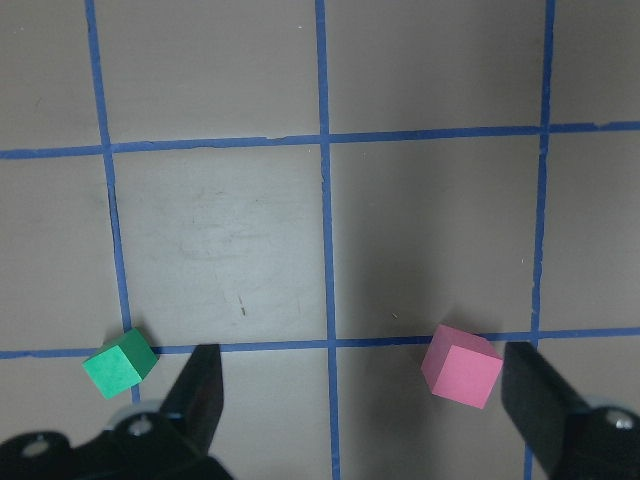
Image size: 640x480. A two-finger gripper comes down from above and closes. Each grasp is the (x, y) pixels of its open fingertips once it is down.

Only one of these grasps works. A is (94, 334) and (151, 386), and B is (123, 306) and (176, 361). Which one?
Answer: A

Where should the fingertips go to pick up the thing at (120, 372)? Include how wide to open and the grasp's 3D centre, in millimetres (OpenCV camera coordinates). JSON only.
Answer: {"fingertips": [[92, 340], [155, 379]], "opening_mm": 83, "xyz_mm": [-232, 139, 532]}

